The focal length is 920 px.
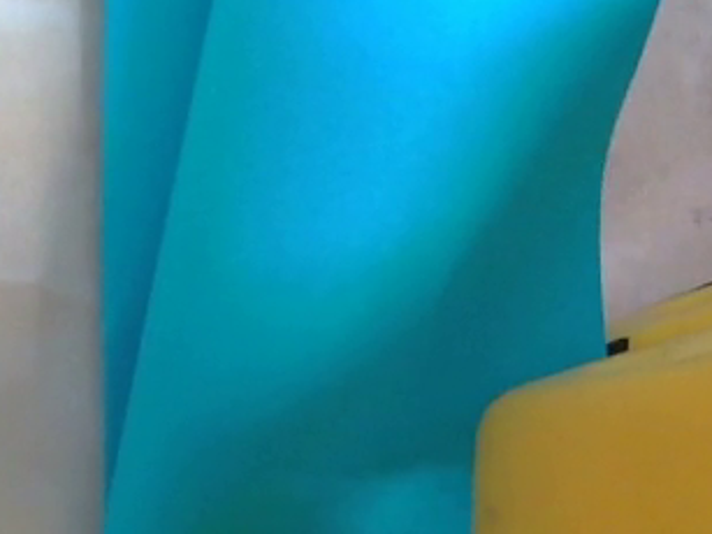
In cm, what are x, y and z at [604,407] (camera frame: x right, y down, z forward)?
(1.8, 1.0, 6.4)

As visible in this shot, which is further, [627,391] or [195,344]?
[195,344]

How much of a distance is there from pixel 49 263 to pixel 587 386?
0.05 meters

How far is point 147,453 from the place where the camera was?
0.270 ft

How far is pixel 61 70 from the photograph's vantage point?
0.08 m

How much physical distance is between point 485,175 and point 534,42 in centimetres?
1.4

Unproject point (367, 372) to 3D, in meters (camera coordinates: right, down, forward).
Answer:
(0.001, 0.011, 0.090)

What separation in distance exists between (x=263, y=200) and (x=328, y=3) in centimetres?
1.9

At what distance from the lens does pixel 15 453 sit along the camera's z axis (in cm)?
7.8

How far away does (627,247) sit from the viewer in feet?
0.42

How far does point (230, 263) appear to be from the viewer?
8.5 cm

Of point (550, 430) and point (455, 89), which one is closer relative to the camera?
point (550, 430)

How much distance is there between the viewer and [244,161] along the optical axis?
0.280ft

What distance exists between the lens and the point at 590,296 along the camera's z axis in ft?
0.32

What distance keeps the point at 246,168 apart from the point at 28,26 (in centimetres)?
2.2

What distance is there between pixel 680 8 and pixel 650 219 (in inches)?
1.23

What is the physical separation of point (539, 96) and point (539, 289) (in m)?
0.02

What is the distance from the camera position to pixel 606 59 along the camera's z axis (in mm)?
100

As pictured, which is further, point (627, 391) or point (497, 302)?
point (497, 302)

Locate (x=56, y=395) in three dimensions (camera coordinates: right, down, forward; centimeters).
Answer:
(-2.6, 1.1, 8.0)

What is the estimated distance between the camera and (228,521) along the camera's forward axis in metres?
0.09
